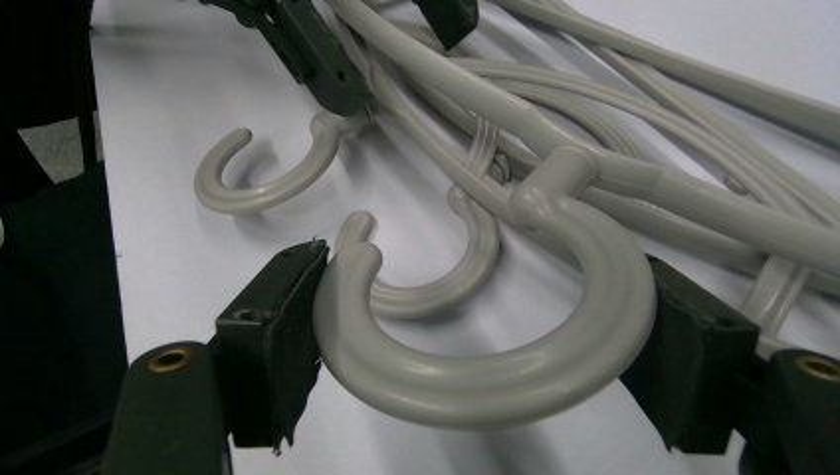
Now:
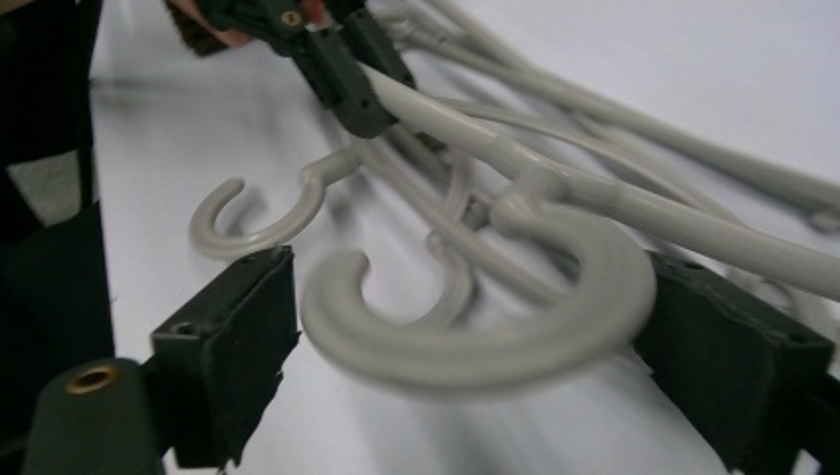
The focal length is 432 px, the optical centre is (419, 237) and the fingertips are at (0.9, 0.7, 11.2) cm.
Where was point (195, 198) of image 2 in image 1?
[199, 147]
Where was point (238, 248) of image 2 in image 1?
[247, 200]
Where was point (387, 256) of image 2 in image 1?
[405, 205]
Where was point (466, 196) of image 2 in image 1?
[492, 150]
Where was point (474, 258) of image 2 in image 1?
[499, 214]
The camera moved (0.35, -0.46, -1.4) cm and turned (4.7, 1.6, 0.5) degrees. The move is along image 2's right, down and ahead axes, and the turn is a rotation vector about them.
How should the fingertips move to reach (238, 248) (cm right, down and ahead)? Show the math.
Same point in image 1: (247, 200)
Lens distortion: small
With the camera's turn undone = (247, 200) rotated by (-4.7, -1.6, -0.5) degrees = (233, 237)
Parallax in y = 237 - 248 = -11 px
Pixels from centre = 237 - 237 = 0 px
Depth = (focal length * move down - pixels from centre * move ahead) / parallax = (432 * (-0.46) - 0 * (-1.4)) / (-11) = (-198.72 - 0) / (-11) = -198.72 / (-11) = 18.1 cm
Right of the camera = (x - centre x) * depth / focal length = (238 - 419) * 18.1 / 432 = -7.6 cm
Down from the camera = (y - centre y) * depth / focal length = (248 - 237) * 18.1 / 432 = 0.5 cm
Offset = (right, down, depth) - fingertips = (-7.6, 0.5, 18.1) - (0.9, 0.7, 11.2) = (-8.5, -0.2, 6.9) cm
Would closing now pinch that exact spot? no
